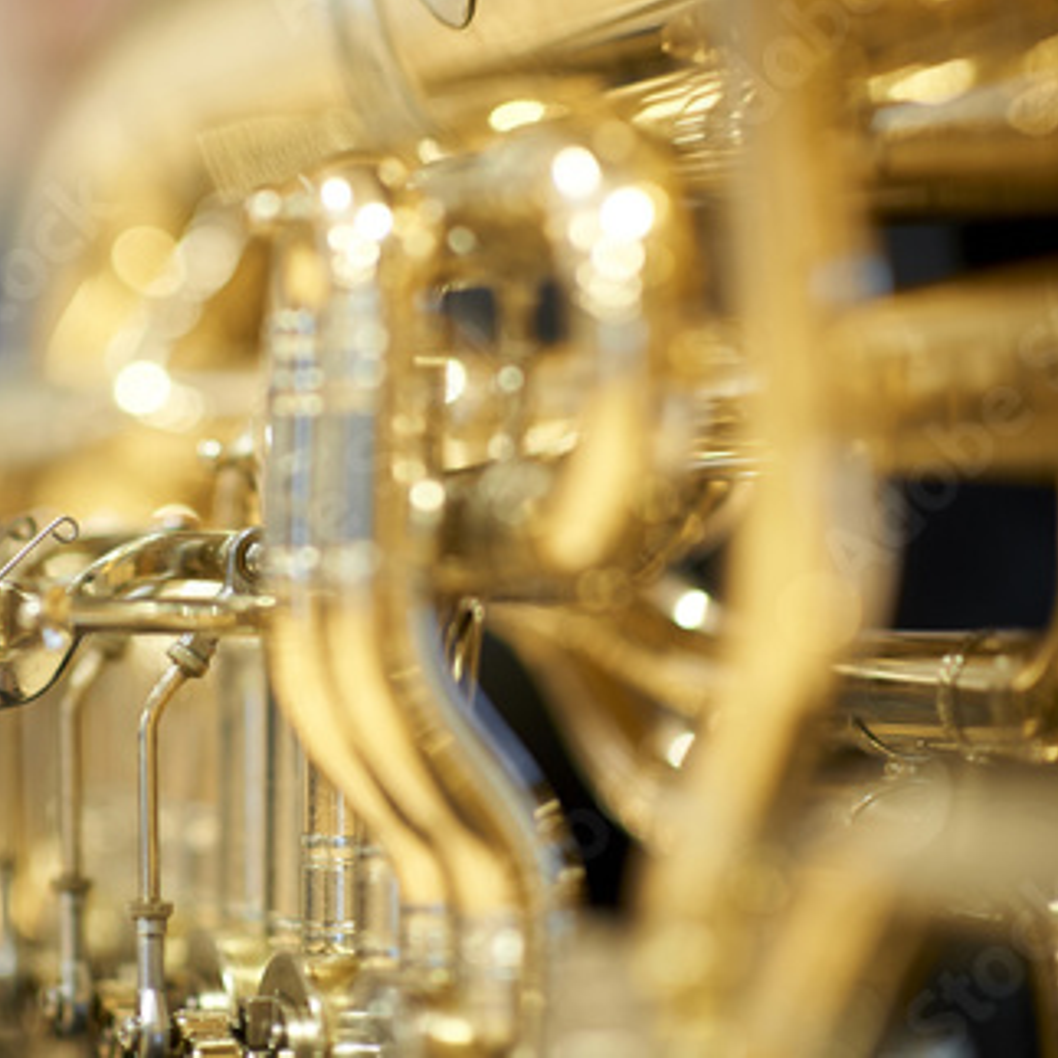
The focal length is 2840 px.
Estimate the distance that separates the bent pipe at (948, 666) and the curved brass tube at (384, 623). Report lengths in centimetres. Tell me briefly.
=> Around 14.5 centimeters.
Order the bent pipe at (948, 666) and the curved brass tube at (384, 623) by distance to the camera: which is closest? Tell me briefly.
=> Looks like the curved brass tube.
